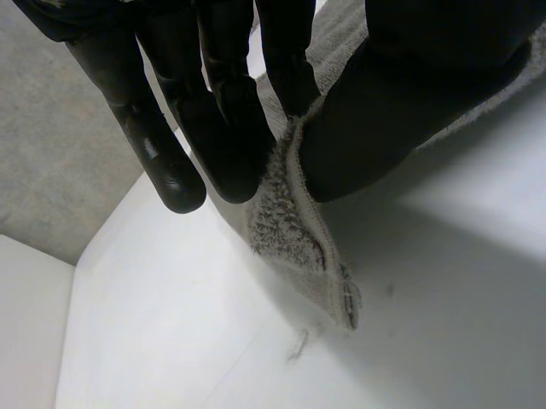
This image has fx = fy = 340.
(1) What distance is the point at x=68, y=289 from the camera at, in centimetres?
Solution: The camera is 55.7 centimetres from the point at x=68, y=289.
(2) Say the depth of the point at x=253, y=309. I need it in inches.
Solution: It's roughly 8.1 inches from the lens.
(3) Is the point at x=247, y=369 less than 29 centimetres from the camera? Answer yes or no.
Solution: yes
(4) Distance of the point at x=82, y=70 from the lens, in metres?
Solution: Around 0.562 metres.
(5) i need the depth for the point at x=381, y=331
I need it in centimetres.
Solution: 14.1 centimetres or so.
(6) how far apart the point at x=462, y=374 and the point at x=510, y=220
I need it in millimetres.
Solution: That's roughly 60 millimetres.
